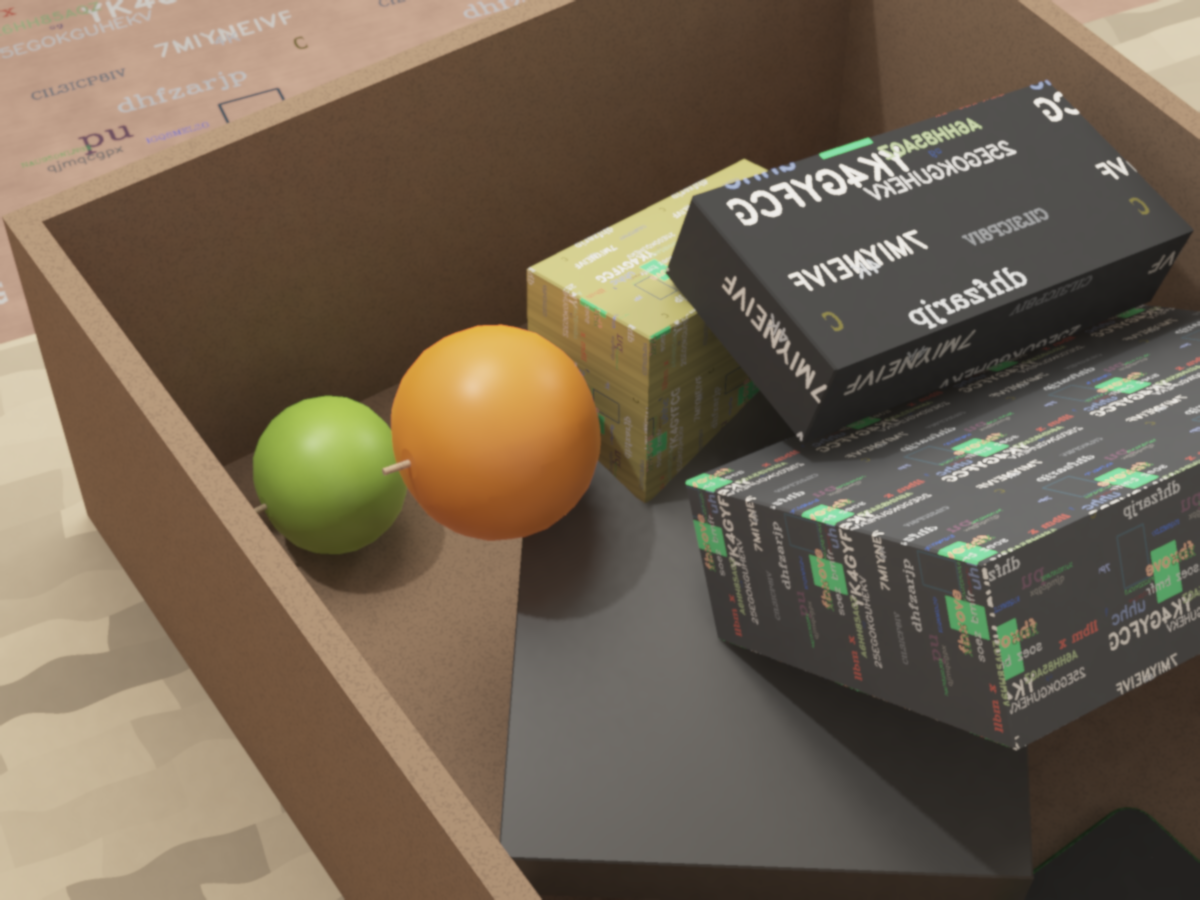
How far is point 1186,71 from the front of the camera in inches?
43.72

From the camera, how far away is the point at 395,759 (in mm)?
637

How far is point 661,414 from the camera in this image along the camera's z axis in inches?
31.28

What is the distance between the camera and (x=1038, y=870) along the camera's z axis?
2.599 feet

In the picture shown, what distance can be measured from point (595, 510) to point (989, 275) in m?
0.17

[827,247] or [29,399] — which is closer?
[827,247]

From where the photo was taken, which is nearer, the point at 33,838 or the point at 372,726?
the point at 372,726

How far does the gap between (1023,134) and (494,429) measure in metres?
0.24

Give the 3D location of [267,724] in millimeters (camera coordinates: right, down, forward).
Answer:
(-119, 98, 780)

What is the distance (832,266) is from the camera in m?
0.76

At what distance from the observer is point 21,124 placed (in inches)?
88.34

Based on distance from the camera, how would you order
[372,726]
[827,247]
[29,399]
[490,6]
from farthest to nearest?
[490,6] → [29,399] → [827,247] → [372,726]

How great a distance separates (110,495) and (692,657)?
0.24 m

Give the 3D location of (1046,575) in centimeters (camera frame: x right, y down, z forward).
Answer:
(13.4, 3.8, 65.3)

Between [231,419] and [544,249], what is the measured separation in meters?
0.16

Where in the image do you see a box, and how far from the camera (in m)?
(922, 255), 0.769 m

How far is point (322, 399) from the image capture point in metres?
0.88

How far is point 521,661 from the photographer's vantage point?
30.98 inches
